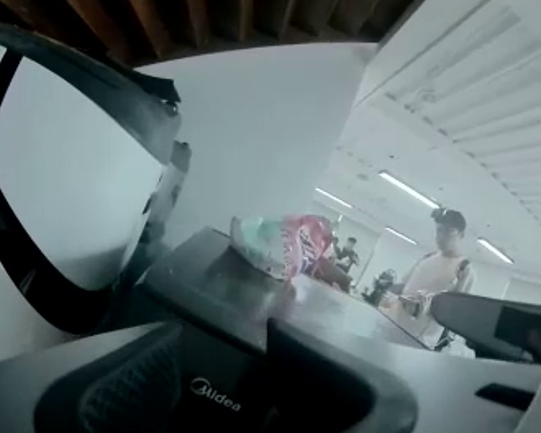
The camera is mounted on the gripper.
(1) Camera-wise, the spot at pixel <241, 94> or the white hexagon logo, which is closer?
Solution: not in frame
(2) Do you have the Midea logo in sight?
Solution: yes
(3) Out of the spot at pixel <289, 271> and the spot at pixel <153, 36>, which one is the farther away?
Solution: spot at pixel <153, 36>
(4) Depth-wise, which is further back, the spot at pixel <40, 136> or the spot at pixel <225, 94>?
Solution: spot at pixel <225, 94>
